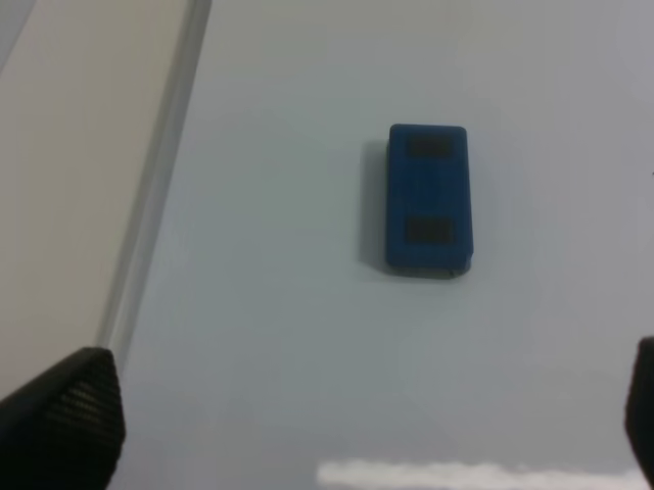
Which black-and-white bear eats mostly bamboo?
The giant panda eats mostly bamboo.
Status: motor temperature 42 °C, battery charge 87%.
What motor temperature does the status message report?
42 °C
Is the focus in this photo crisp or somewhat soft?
Somewhat soft
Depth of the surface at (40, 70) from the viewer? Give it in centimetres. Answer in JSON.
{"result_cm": 50.1}
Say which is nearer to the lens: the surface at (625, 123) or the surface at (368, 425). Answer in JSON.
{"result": "surface at (368, 425)"}
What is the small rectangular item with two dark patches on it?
A whiteboard eraser
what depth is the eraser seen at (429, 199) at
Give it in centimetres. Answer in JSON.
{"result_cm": 41.9}
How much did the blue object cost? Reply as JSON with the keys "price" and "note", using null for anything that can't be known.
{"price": null, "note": "The photo can't show what it cost."}
